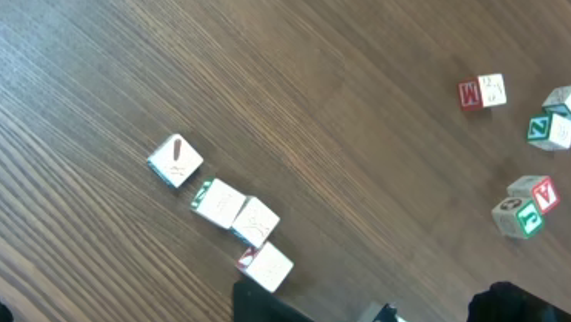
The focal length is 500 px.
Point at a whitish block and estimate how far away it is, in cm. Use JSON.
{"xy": [265, 265], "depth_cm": 39.8}
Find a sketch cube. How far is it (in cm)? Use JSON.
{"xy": [570, 103], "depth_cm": 51.7}
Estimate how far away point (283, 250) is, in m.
0.435
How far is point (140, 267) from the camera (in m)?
0.396
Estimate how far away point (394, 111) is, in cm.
48.3
